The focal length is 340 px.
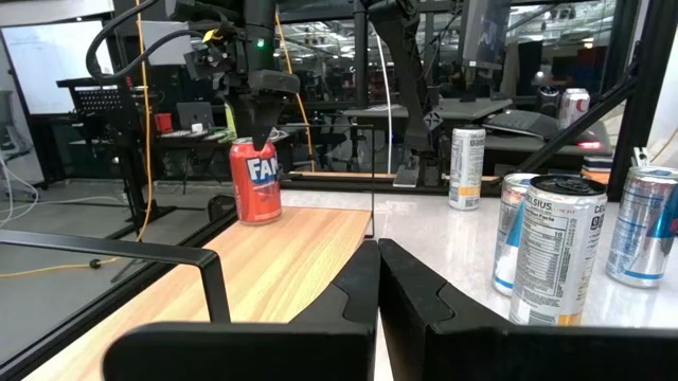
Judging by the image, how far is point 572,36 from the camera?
3.188 metres

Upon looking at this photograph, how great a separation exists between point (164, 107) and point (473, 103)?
8.364 feet

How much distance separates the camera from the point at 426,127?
687 mm

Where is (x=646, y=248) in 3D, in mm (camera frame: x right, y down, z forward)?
(345, 61, 384)

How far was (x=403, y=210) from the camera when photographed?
66.2cm

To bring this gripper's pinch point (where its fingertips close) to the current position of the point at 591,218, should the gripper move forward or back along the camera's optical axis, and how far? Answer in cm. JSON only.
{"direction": "forward", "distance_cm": 14.6}

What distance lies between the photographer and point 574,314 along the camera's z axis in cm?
28.4

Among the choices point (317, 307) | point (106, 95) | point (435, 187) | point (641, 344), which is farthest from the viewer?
point (106, 95)

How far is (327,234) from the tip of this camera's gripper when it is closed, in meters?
0.359

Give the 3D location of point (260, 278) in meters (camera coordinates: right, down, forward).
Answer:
(-0.087, 0.090, 0.364)

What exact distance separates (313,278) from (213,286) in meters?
0.231

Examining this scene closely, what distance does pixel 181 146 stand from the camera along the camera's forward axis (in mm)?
2106

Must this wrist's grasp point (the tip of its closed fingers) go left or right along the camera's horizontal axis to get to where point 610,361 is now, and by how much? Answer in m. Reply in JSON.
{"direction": "right", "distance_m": 0.018}

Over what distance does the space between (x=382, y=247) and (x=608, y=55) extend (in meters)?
4.055

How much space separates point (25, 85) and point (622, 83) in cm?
475.9

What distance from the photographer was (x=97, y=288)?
190.5 centimetres

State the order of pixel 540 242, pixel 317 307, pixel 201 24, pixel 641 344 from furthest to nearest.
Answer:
pixel 201 24, pixel 540 242, pixel 317 307, pixel 641 344

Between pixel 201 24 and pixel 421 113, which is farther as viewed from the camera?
pixel 421 113

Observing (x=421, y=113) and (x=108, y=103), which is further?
(x=108, y=103)

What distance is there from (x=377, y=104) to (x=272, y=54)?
0.866 metres

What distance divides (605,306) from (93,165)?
15.196 feet

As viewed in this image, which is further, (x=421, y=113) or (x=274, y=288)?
(x=421, y=113)

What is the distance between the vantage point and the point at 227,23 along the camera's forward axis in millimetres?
410

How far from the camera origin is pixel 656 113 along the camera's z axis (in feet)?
2.083

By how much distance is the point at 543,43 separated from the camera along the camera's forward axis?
326.6 cm

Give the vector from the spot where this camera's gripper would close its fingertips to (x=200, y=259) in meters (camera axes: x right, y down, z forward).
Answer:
(-0.064, 0.006, 0.021)

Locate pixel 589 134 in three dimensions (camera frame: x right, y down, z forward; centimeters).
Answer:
(64.6, -15.4, 88.6)
